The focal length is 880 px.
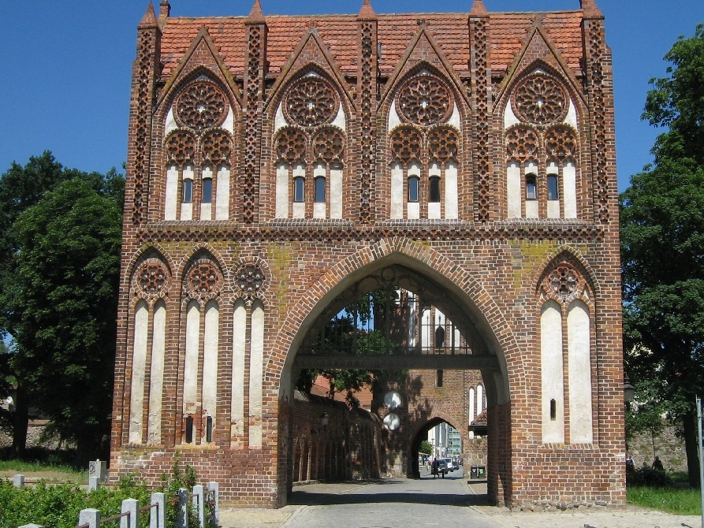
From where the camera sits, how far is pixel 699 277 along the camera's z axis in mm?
24432

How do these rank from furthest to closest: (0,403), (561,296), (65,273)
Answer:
(0,403) > (65,273) > (561,296)

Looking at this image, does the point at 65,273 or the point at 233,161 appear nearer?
the point at 233,161

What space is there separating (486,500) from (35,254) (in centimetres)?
1661

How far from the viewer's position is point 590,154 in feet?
69.2

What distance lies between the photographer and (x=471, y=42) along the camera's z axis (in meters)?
21.8

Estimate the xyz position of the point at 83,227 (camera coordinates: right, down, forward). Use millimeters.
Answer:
(-8985, -1227, 29851)

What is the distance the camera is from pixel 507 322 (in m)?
20.4

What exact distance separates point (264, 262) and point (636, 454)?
2626 cm

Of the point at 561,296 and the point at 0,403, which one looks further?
the point at 0,403

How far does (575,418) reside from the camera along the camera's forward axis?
19880 millimetres

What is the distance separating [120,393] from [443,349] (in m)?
7.98

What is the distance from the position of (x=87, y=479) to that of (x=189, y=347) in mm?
7126

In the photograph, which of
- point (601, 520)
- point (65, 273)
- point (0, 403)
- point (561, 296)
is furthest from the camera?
point (0, 403)

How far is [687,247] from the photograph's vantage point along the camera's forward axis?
2352cm

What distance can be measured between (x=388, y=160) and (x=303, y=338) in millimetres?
4808

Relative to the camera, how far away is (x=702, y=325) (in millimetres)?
22705

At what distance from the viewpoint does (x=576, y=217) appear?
68.4ft

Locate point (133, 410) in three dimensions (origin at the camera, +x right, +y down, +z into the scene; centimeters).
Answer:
(-509, 343, 2068)

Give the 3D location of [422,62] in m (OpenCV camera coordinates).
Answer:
(1.75, -4.97, 21.88)

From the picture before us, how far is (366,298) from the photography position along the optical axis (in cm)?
2303

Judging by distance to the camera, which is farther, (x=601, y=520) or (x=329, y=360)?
(x=329, y=360)

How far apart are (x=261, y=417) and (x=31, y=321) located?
12.6 m
